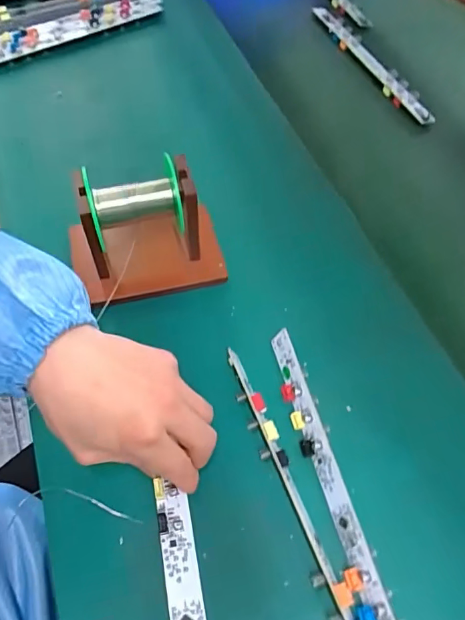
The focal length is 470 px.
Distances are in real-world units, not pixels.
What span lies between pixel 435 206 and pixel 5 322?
456 millimetres

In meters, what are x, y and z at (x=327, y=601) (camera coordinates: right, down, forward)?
(0.062, 0.190, 0.287)

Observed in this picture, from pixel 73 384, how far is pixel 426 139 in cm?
52.2

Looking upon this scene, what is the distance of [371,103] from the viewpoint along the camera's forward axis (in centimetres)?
63.7

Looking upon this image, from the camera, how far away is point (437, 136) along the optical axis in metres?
0.589

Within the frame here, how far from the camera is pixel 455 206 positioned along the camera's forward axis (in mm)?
523

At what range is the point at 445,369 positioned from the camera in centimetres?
40.1

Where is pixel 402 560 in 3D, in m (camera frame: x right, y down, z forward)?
(0.120, 0.178, 0.317)

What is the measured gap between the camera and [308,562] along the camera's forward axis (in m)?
0.304

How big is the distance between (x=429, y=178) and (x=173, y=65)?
1.202 feet

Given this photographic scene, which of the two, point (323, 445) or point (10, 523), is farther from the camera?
point (10, 523)

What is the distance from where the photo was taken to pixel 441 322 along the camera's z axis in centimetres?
43.5

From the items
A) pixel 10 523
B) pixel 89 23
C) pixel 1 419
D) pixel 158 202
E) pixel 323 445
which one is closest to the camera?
pixel 323 445

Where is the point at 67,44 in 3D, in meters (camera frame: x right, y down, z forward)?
(-0.228, -0.361, 0.676)

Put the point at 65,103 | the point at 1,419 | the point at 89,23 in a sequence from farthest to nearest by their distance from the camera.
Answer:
the point at 1,419, the point at 89,23, the point at 65,103

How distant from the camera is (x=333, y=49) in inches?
27.46

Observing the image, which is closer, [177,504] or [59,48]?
[177,504]

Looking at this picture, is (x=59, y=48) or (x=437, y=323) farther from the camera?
(x=59, y=48)

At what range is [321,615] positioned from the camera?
284 mm

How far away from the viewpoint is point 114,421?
250 mm

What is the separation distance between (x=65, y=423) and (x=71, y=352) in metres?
0.041

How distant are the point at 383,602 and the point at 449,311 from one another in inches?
10.47

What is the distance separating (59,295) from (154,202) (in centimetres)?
15.3
